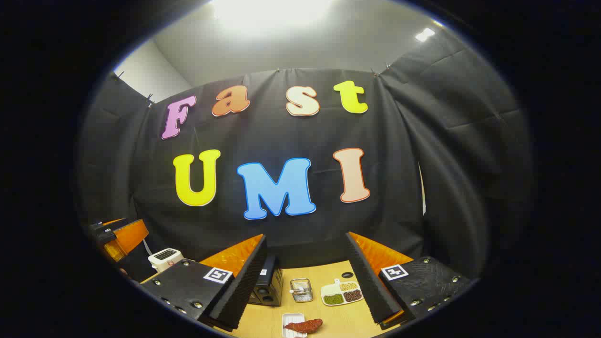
Compare the depth of the spot at pixel (363,107) and the spot at pixel (176,162). Which is farther?
Answer: The spot at pixel (363,107).
Compare the depth of the spot at pixel (351,76) and the spot at pixel (236,107). Which is farther?
Answer: The spot at pixel (351,76).
Estimate depth: the spot at pixel (343,193). Roughly is fine. Say it as you would aloud.
Answer: Seventy-three centimetres.
Range to the spot at pixel (260,221)? Roughly is fine. Say it as you would aloud.
Answer: Sixty-eight centimetres.
Straight-line distance, the spot at pixel (343,193) to the spot at pixel (351,76)? Roughly is fine. Say it as you would aloud.
Answer: Ninety centimetres.
